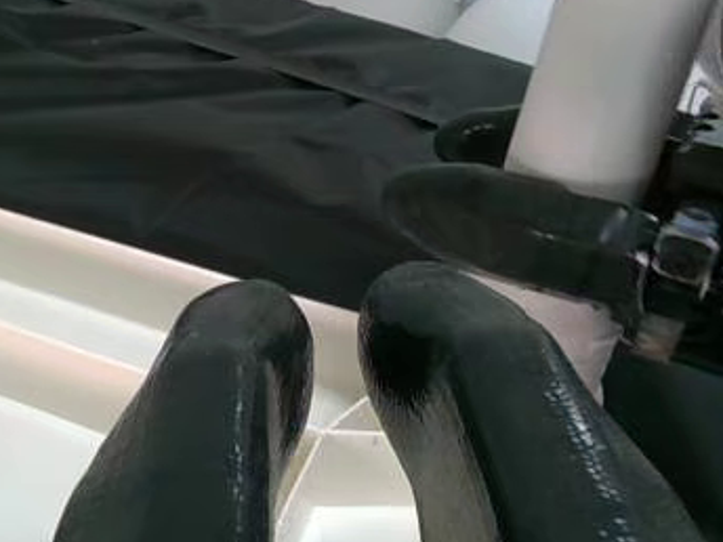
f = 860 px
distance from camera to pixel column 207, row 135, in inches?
17.6
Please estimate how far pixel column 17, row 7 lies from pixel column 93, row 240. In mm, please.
347
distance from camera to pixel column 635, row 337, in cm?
20.6
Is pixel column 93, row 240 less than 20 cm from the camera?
No
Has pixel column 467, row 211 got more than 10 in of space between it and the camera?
No
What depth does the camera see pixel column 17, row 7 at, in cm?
55.2
